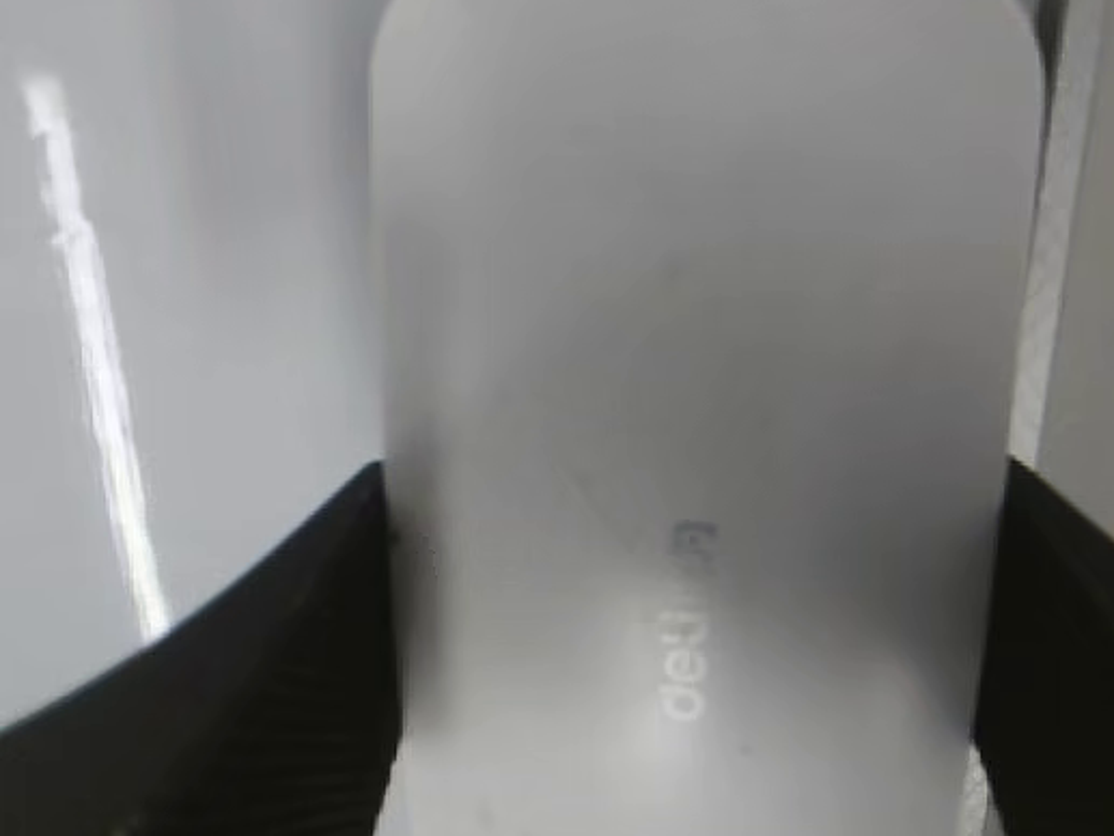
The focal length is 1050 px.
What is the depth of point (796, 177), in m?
0.10
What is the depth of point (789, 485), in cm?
10.1
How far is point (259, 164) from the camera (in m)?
0.14
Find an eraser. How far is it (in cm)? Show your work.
Position in the image: (692, 259)
Endpoints: (388, 391), (1009, 391)
Size in pixels = 1009 - 388 = 621 px
Physical size ~ 5.9 cm
Depth = focal length * physical size / size in pixels = 1050 * 5.9 / 621 = 10.0 cm
